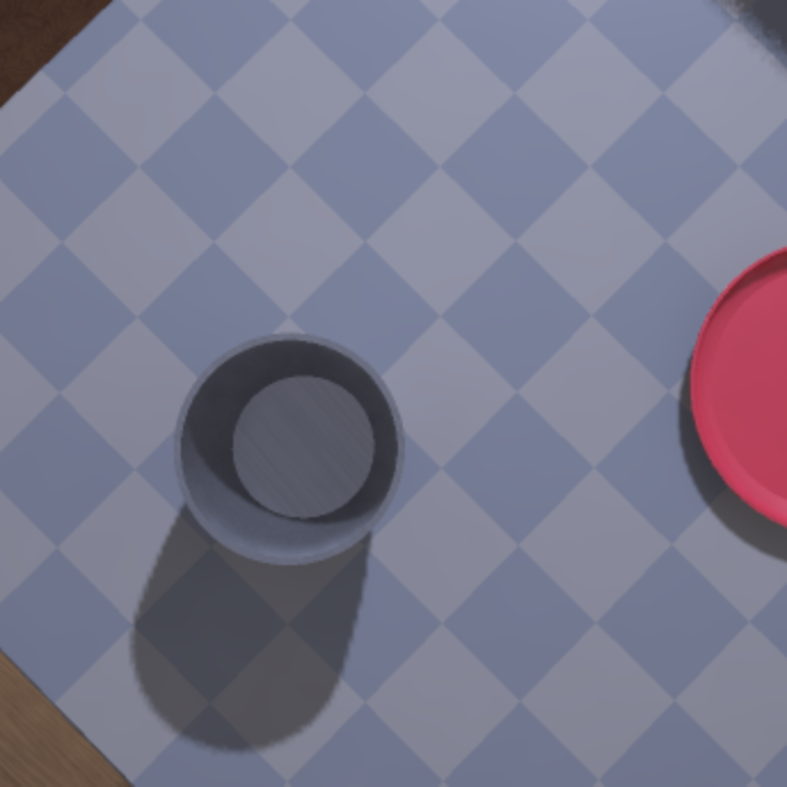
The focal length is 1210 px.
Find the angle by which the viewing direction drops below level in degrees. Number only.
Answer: 88
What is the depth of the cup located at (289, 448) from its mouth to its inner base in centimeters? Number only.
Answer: 7
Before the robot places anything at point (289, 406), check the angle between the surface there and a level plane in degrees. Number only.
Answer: 0
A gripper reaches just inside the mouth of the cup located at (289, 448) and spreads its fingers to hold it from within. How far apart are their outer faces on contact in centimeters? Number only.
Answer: 9
